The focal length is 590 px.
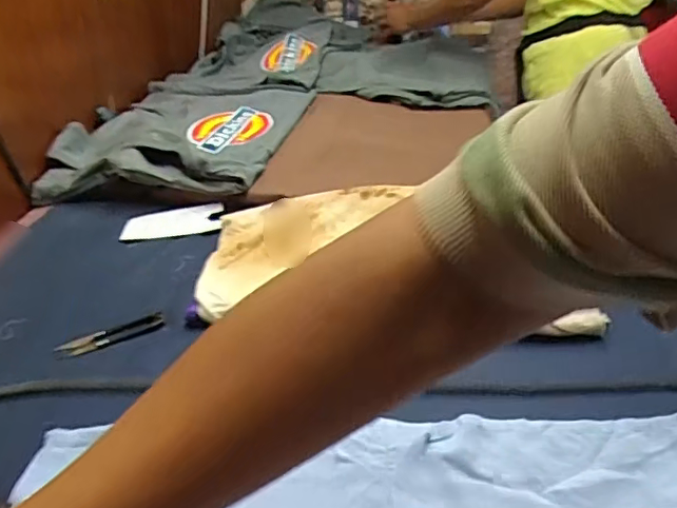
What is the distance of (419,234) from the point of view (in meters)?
0.222

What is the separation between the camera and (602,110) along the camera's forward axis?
0.192 m

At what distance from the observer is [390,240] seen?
22.6 centimetres

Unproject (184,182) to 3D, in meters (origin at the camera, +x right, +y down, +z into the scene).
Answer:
(-0.205, -0.095, 0.786)

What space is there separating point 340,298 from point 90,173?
702mm

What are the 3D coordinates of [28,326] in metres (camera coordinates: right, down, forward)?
(-0.310, 0.072, 0.593)

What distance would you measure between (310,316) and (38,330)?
1.539ft

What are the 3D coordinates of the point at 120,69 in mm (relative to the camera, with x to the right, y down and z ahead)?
(-433, -368, 1178)

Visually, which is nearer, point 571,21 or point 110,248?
point 110,248

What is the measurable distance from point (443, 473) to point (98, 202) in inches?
24.32

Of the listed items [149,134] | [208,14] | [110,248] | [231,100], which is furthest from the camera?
[208,14]

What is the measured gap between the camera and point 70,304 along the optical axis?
626mm

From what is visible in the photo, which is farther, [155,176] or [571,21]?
[571,21]

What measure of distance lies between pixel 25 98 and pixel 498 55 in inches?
89.16

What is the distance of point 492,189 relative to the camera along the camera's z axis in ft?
0.679

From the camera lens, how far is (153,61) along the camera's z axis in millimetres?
1255

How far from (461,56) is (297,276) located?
1535 mm

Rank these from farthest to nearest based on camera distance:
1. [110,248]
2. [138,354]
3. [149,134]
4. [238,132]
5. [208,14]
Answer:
[208,14], [238,132], [149,134], [110,248], [138,354]

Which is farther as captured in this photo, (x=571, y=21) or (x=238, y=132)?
(x=571, y=21)

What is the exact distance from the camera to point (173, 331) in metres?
0.582

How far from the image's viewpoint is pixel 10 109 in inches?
35.74

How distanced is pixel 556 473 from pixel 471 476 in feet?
0.206

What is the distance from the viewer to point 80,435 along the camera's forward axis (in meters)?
0.464
